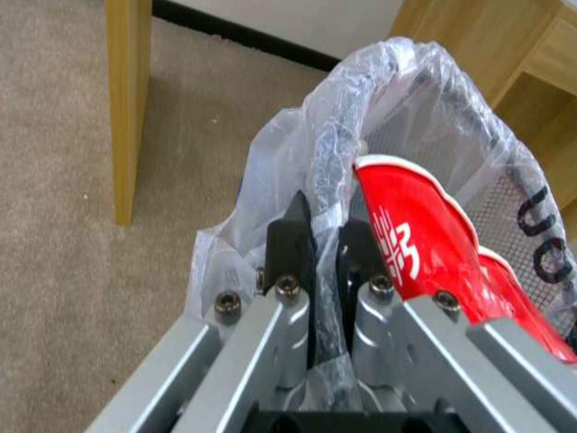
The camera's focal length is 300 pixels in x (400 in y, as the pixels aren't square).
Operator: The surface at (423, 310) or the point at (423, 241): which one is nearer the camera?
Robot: The surface at (423, 310) is closer.
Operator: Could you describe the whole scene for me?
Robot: A metal gripper with black fingertips reaches over the rim of a mesh waste bin lined with a clear plastic bag. Red paper cups with white rims lie inside the bin. Around it are a brown carpet, light wood furniture and a pale wall with a dark skirting board.
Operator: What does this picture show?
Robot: It shows a robotic gripper at the edge of a plastic-lined mesh bin that has red paper cups in it, on a carpeted floor beside wooden furniture.
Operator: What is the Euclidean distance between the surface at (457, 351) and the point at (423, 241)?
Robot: Around 2.9 in.
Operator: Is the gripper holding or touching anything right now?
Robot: Its fingers are on either side of the bin's bag-covered rim and appear to be touching the plastic liner.
